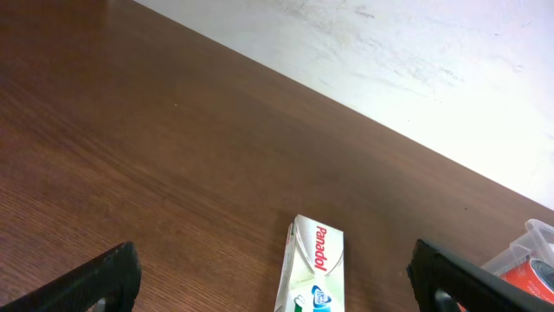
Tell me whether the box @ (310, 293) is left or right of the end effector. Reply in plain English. The box @ (310, 293) lies to the gripper's right.
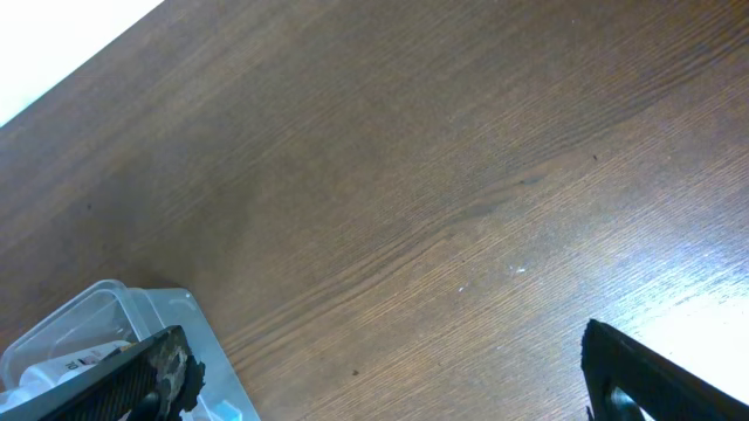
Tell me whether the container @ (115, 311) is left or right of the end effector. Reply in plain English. The container @ (115, 311) lies to the gripper's left.
